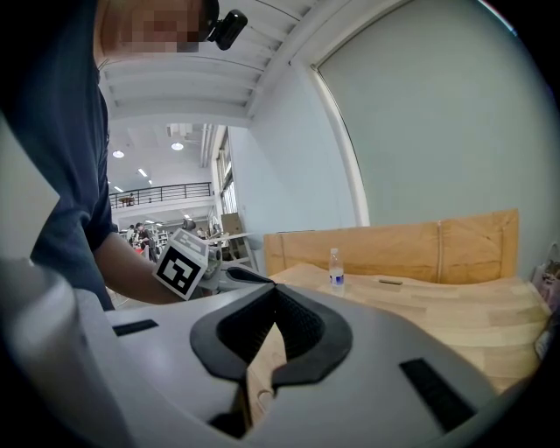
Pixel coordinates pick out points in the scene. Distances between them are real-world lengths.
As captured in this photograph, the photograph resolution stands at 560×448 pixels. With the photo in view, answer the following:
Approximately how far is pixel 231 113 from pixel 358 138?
178.8 cm

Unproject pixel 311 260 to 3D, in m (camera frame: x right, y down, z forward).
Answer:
(0.262, 0.317, 1.039)

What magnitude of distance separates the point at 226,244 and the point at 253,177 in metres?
1.38

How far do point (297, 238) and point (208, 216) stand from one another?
5.88 metres

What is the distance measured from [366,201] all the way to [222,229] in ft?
7.85

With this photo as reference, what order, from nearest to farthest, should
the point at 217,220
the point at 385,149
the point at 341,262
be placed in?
the point at 341,262 < the point at 385,149 < the point at 217,220

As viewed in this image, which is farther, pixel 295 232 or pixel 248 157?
pixel 248 157

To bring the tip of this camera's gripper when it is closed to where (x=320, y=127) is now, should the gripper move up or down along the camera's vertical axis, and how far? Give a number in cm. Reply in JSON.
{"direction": "up", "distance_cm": 75.5}

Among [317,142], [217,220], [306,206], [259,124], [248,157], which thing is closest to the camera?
[317,142]

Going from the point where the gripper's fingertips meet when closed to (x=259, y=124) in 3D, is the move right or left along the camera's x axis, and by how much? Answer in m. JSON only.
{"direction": "left", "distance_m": 0.276}

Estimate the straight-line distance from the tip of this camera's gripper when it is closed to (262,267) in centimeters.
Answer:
177.1

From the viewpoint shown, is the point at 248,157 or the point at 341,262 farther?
the point at 248,157

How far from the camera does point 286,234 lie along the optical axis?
130.7cm

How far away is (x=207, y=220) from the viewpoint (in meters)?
5.81

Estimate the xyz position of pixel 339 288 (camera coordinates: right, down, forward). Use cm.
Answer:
(26.7, 30.1, 53.1)

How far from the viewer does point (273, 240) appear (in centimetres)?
152.7

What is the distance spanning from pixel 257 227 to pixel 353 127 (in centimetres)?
173.5

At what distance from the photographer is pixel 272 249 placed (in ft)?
5.10

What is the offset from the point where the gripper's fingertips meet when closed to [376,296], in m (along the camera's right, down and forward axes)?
(0.429, 0.272, 0.349)

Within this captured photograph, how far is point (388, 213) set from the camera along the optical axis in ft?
2.44

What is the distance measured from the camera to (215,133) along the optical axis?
13.522 ft

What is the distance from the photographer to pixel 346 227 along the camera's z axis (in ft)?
2.60

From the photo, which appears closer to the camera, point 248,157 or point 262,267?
point 262,267

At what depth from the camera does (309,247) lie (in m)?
1.06

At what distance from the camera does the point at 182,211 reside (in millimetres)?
5234

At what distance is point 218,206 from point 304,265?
5.16m

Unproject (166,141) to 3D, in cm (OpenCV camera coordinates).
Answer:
(-476.6, -338.6, 406.1)
